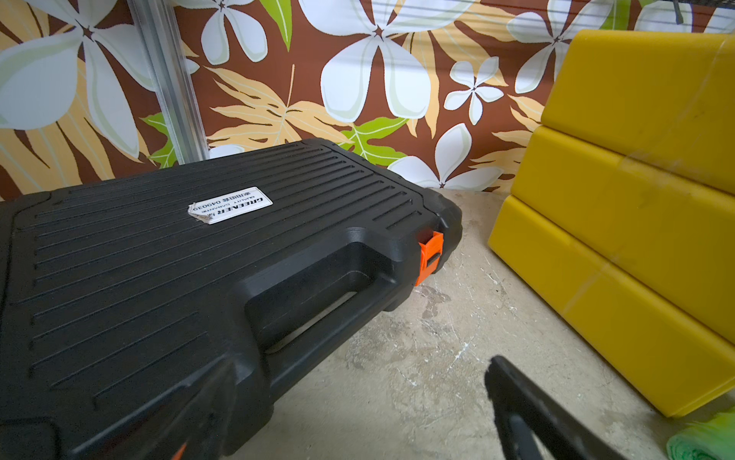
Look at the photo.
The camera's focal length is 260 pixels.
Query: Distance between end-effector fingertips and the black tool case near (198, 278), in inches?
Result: 5.2 inches.
